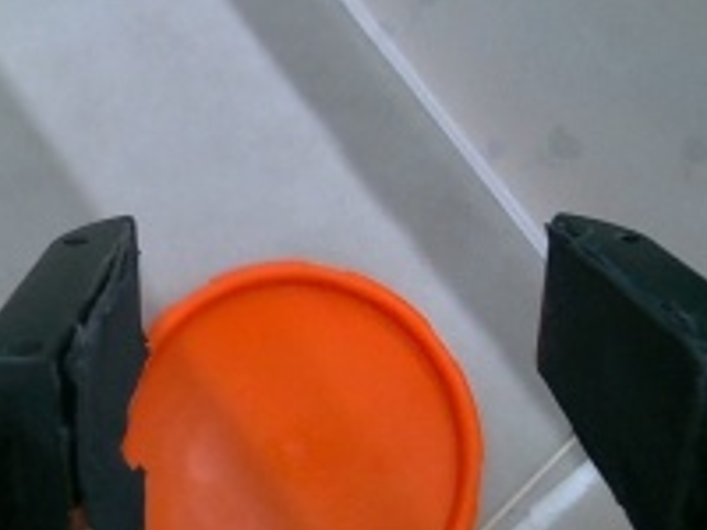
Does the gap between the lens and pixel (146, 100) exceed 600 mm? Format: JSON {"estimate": false}
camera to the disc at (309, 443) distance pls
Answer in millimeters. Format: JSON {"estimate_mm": 311}
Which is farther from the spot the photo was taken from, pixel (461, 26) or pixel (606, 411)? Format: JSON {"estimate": "pixel (461, 26)"}
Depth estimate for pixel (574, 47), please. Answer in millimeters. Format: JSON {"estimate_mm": 332}
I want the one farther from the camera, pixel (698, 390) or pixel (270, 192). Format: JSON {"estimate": "pixel (270, 192)"}
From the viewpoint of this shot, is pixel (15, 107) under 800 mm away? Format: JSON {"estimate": true}
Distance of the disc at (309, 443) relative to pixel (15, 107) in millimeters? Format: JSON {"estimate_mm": 198}
